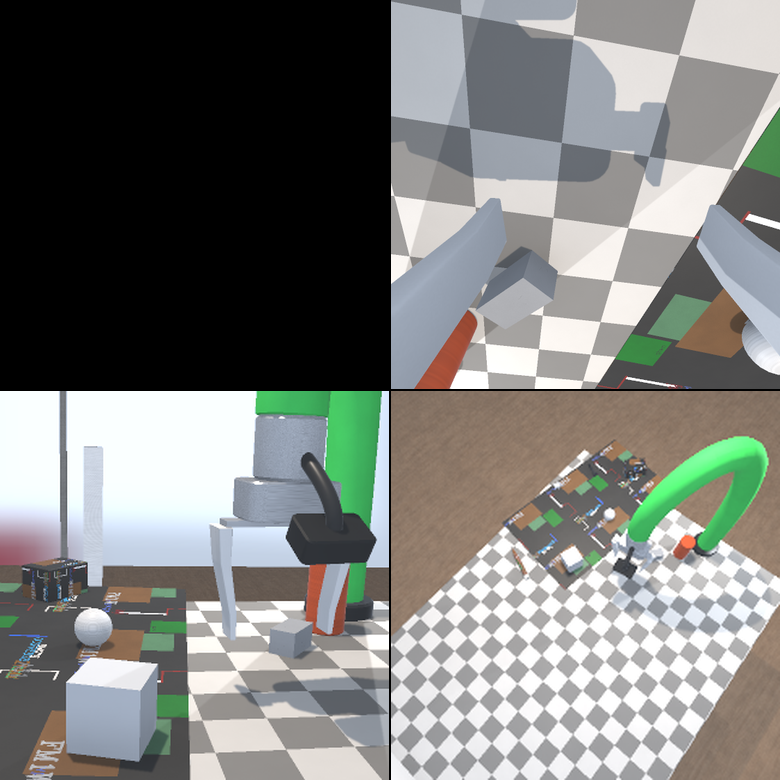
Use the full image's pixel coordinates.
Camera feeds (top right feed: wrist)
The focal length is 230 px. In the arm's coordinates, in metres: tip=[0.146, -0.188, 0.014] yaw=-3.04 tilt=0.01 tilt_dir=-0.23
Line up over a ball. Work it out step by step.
Ball: pixel (760, 349)
Going straight down, the gripper lands at: (599, 180)
Gap right in the image ≈ 0.134 m
Gap up in the image ≈ -0.129 m
Image right, in the arm's axes = (cos(yaw), sin(yaw)) = (cos(-3.04), sin(-3.04)) = (-0.995, -0.101)
Image up, in the arm's axes = (-sin(yaw), cos(yaw)) = (0.101, -0.995)
Move = gap right · image right + gap up · image up = 0.134 · (-0.995, -0.101) + (-0.129) · (0.101, -0.995) = (-0.146, 0.115) m
Goal = tip + move = (0.146, -0.188) + (-0.146, 0.115) = (0.000, -0.073) m
Length of the move = √((-0.146)² + 0.115²) = 0.186 m
Lined up to begin with (within 0.02 m)? 0.186 ≥ 0.02, so no
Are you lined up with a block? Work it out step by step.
Block: pixel (518, 291)
Going straight down, the gripper lands at: (599, 180)
Gap right in the image ≈ -0.052 m
Gap up in the image ≈ -0.073 m
Image right, in the arm's axes = (cos(yaw), sin(yaw)) = (cos(-3.04), sin(-3.04)) = (-0.995, -0.101)
Image up, in the arm's axes = (-sin(yaw), cos(yaw)) = (0.101, -0.995)
Move = gap right · image right + gap up · image up = -0.052 · (-0.995, -0.101) + (-0.073) · (0.101, -0.995) = (0.044, 0.078) m
Goal = tip + move = (0.146, -0.188) + (0.044, 0.078) = (0.190, -0.110) m
Length of the move = √(0.044² + 0.078²) = 0.090 m
Lined up (within 0.02 m)? 0.090 ≥ 0.02, so no
